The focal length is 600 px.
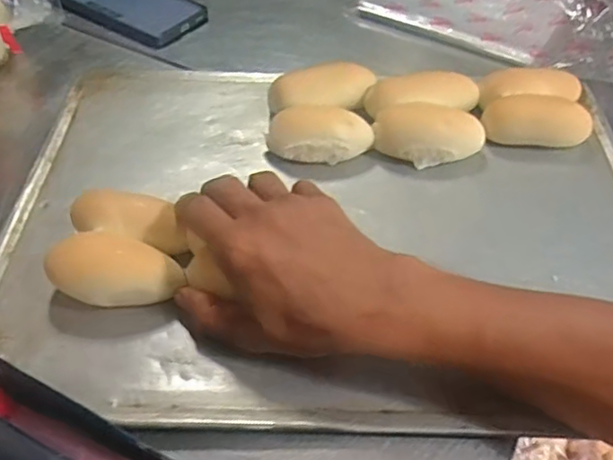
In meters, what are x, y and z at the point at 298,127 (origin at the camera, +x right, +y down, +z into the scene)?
(-0.006, -0.078, 0.455)

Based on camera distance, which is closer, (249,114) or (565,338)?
(565,338)

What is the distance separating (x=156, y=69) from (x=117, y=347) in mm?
277

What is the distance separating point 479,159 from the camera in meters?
0.475

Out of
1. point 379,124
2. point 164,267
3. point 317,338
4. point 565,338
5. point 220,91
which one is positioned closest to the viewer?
point 565,338

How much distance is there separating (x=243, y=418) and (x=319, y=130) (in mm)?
221

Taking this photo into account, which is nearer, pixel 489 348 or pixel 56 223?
pixel 489 348

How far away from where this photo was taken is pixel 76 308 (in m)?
0.375

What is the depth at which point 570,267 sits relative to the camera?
0.406 metres

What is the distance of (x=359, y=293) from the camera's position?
0.319 m

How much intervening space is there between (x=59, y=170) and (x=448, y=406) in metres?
0.322

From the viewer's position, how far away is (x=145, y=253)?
37.1 centimetres

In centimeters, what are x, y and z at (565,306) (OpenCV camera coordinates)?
(13.1, 3.9, 30.5)

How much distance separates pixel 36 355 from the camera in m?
0.353

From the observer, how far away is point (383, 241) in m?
0.429

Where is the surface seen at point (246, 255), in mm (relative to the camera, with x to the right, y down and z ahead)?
(-33, 14, 329)

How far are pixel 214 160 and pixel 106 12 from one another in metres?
0.227

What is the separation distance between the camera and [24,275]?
1.267 ft

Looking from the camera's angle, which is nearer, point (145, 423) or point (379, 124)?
point (145, 423)

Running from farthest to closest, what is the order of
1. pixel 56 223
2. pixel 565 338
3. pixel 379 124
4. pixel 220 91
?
pixel 220 91, pixel 379 124, pixel 56 223, pixel 565 338

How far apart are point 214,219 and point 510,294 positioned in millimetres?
167

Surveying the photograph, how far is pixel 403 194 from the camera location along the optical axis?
451 mm

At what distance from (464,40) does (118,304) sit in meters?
0.398
